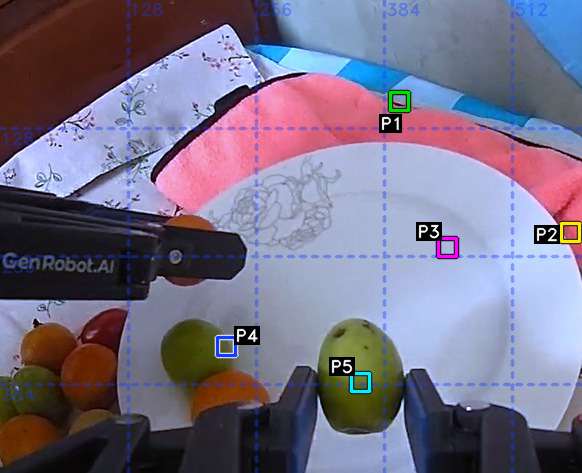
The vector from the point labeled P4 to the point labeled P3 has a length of 11 cm.
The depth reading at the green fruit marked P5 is 13 cm.
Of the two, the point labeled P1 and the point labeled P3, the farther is the point labeled P1.
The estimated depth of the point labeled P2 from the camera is 22 cm.
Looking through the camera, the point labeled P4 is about 22 cm away.
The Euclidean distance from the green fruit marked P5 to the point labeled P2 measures 14 cm.
